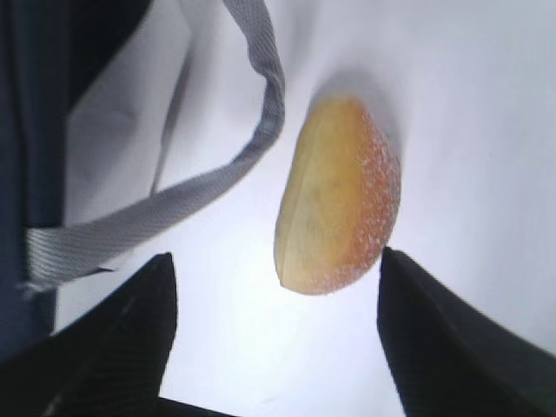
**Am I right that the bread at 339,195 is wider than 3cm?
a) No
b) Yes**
b

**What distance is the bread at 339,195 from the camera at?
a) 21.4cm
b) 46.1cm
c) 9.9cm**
a

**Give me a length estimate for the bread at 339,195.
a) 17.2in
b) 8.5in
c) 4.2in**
c

